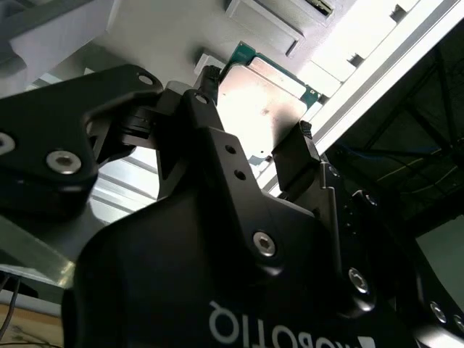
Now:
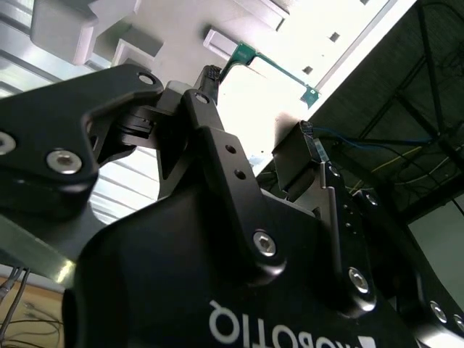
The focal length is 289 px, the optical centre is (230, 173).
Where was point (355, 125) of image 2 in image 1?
[360, 134]
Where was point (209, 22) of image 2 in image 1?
[201, 45]
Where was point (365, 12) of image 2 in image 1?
[397, 32]
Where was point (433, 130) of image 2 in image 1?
[443, 141]
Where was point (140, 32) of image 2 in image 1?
[116, 56]
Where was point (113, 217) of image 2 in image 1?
hidden
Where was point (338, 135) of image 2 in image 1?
[342, 145]
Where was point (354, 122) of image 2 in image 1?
[359, 131]
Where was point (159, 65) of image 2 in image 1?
hidden
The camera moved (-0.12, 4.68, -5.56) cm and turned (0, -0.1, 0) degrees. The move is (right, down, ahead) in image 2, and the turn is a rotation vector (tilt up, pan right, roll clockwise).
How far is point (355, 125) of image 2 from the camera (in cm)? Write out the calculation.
In image 1: (360, 134)
Lens distortion: small
Corrected for the turn = (360, 134) rotated by (0, 0.1, 0) degrees = (361, 134)
Shift in y = 134 - 125 = 9 px, too small to triangulate
Depth by eye ≈ 125.8 cm
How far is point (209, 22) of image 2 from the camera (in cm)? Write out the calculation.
In image 1: (201, 45)
Lens distortion: small
Corrected for the turn = (201, 45) rotated by (0, 0.1, 0) degrees = (202, 45)
Shift in y = 45 - 22 = 23 px
Pixels from centre = 45 - 173 = -128 px
Depth = (focal length × move down - pixels from centre × move ahead) / shift = (289 × 4.68 - (-128) × (-5.56)) / 23 = (1352.52 - 711.68) / 23 = 640.84 / 23 = 27.9 cm
